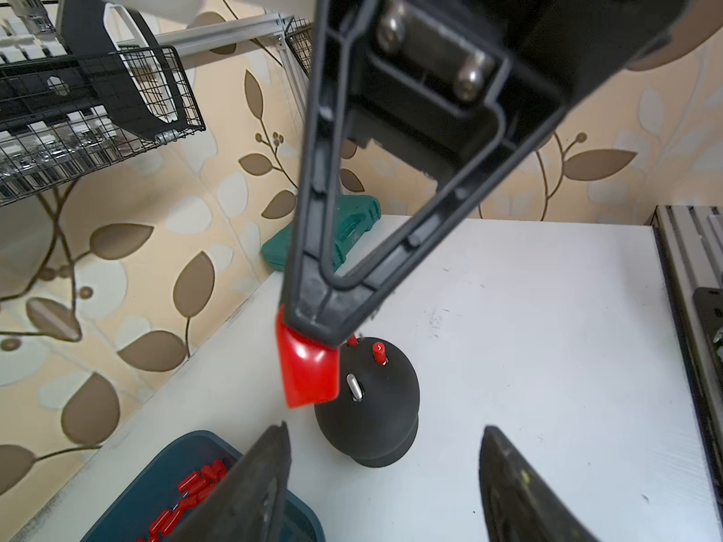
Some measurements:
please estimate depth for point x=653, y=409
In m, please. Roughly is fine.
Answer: 0.30 m
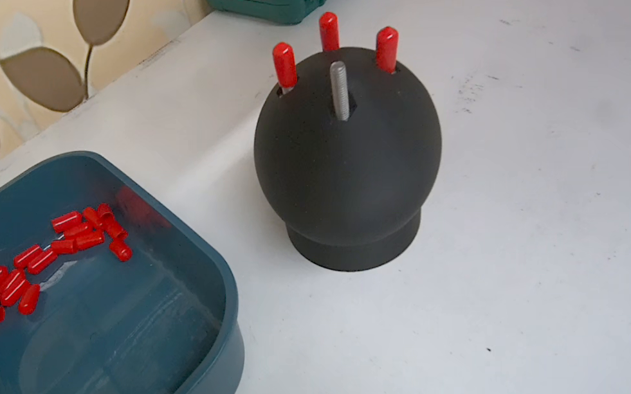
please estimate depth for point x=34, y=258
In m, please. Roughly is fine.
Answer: 0.33 m
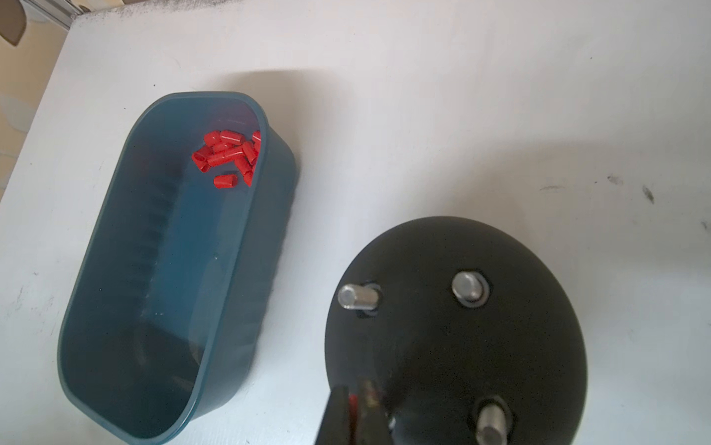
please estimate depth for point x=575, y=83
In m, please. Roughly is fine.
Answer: 0.23 m
